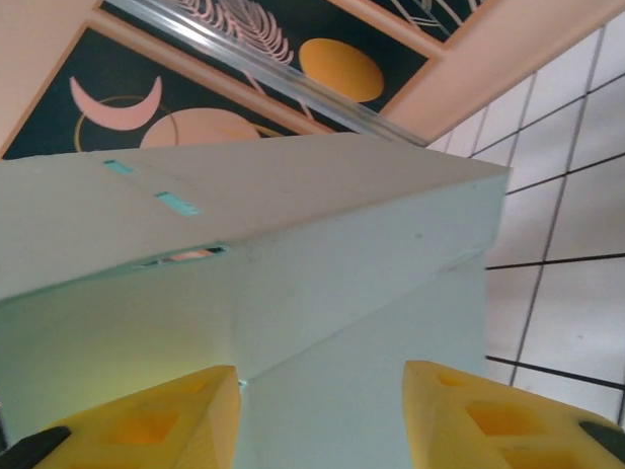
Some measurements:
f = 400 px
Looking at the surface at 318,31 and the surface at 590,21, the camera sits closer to the surface at 590,21.
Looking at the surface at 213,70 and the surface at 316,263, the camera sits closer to the surface at 316,263.
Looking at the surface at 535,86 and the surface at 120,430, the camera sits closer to the surface at 120,430.
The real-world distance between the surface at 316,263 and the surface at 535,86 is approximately 563 mm.
